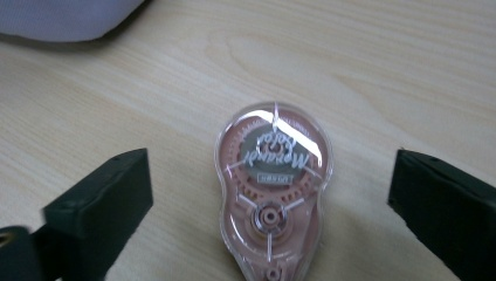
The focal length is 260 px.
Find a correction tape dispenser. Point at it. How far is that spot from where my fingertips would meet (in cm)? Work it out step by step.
Where the fingertips would meet: pixel (267, 155), depth ≈ 11.2 cm
Correction tape dispenser: pixel (273, 149), depth ≈ 11.0 cm
Ahead = object depth - fingertip depth = 11.0 - 11.2 = -0.2 cm
Right of the fingertips ≈ 0.2 cm
Down from the fingertips ≈ -0.3 cm
Distance = √(ahead² + right² + down²) = √((-0.2)² + 0.2² + (-0.3)²) = 0.4 cm
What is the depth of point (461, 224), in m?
0.063
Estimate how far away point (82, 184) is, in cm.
6.4
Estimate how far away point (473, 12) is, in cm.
16.7
